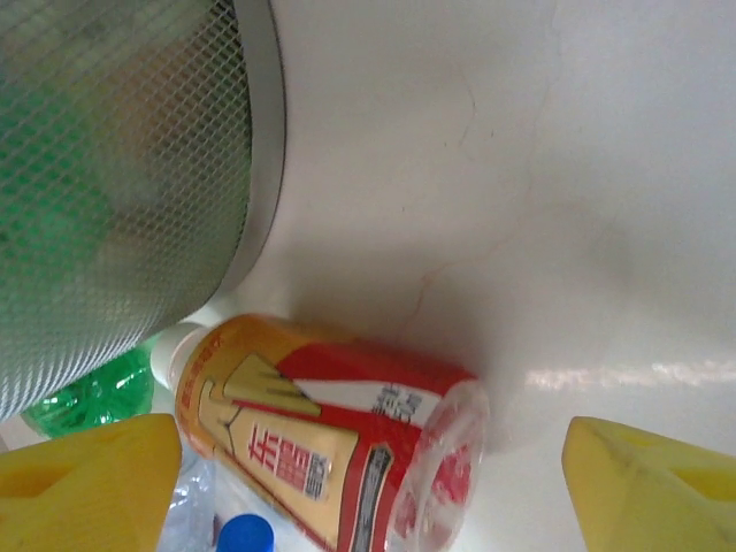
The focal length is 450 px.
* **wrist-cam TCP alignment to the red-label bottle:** 0.011 metres to the left, then 0.019 metres down.
